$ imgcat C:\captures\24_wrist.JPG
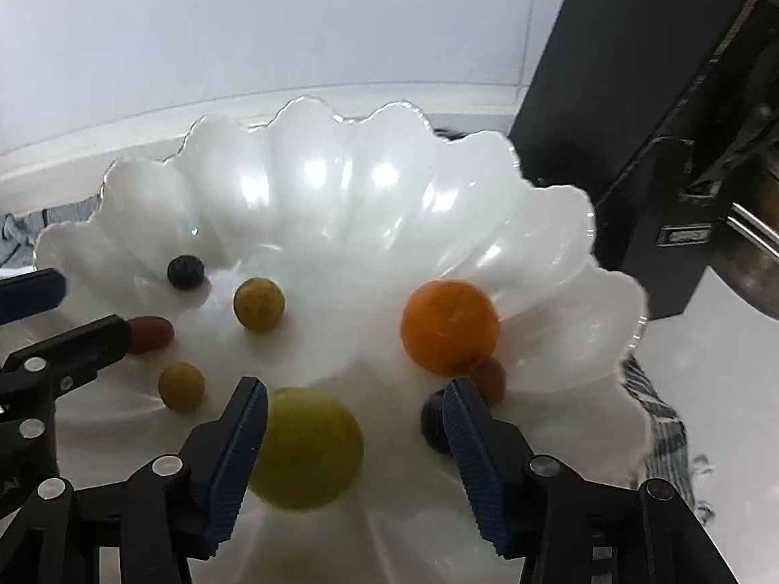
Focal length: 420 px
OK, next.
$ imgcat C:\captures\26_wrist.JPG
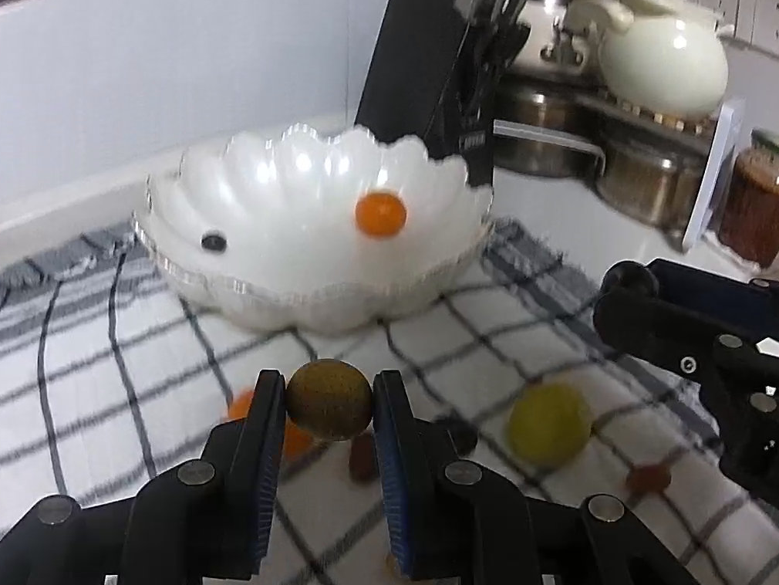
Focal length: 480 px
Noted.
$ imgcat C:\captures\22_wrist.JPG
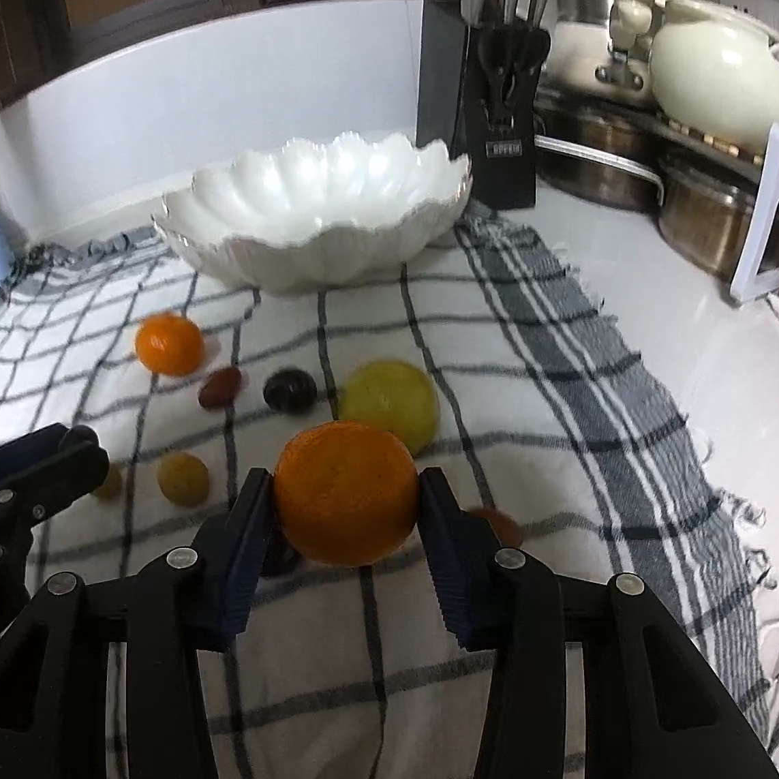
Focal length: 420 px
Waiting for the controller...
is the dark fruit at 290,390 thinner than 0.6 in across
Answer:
no
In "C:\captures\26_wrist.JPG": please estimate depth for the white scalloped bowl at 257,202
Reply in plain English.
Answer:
Maybe 18 in.
